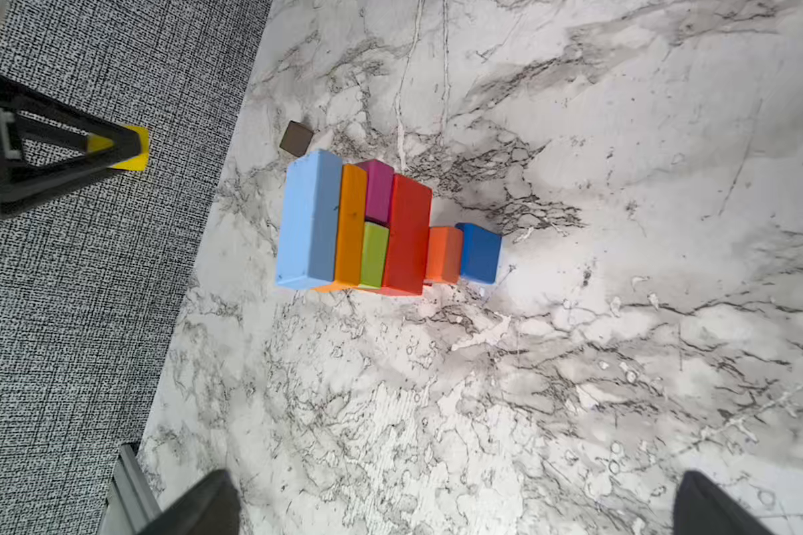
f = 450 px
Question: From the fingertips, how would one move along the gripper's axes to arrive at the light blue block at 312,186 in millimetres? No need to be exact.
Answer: For the jaws to reach the light blue block at 312,186, they need to travel 66 millimeters left, 14 millimeters up and 141 millimeters forward.

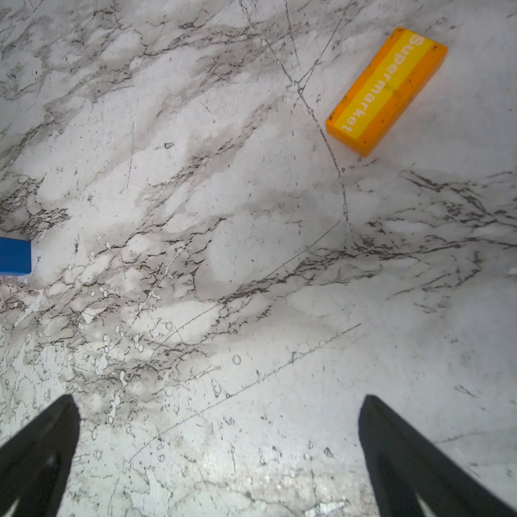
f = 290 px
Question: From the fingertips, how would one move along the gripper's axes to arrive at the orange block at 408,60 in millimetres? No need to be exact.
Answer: For the jaws to reach the orange block at 408,60, they need to travel 99 millimeters right, 102 millimeters up and 110 millimeters forward.

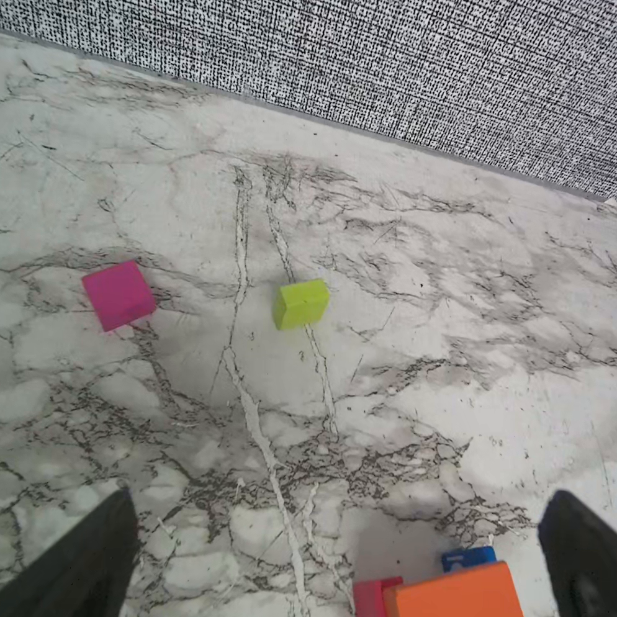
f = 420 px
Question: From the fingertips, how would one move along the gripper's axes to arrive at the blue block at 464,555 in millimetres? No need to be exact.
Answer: For the jaws to reach the blue block at 464,555, they need to travel 66 millimeters right, 128 millimeters down and 70 millimeters forward.

